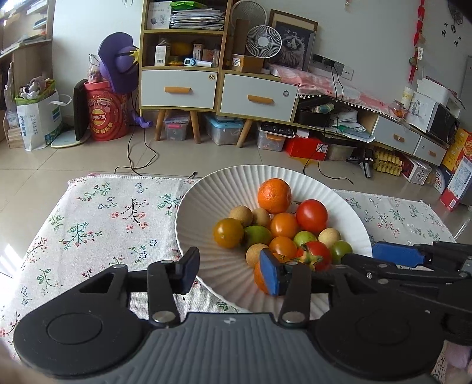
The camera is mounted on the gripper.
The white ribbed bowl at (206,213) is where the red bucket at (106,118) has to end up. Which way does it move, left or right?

right

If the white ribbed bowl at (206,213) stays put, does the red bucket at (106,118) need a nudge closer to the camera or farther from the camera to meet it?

closer

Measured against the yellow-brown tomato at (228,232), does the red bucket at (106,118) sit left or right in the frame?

left

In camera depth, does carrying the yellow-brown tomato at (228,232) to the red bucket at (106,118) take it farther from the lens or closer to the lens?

farther

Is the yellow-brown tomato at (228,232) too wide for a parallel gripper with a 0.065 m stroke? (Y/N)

N

